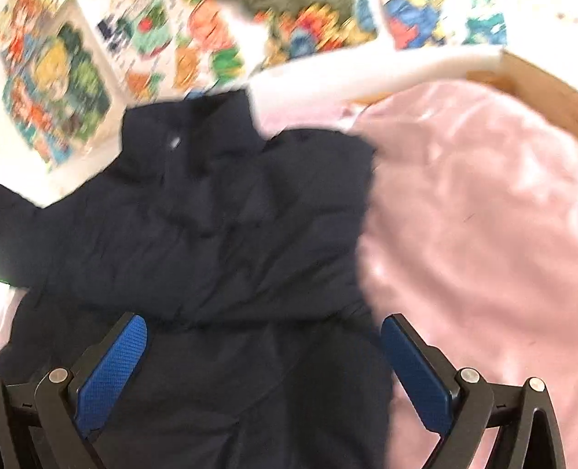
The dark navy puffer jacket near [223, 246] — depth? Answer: Around 27.3 centimeters.
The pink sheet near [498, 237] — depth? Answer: Around 18.3 centimeters.
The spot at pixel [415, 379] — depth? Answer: Around 8.0 centimeters.
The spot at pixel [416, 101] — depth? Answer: Around 34.8 centimeters.
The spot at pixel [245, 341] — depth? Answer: Around 22.2 centimeters.
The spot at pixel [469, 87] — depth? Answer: Around 30.2 centimeters.
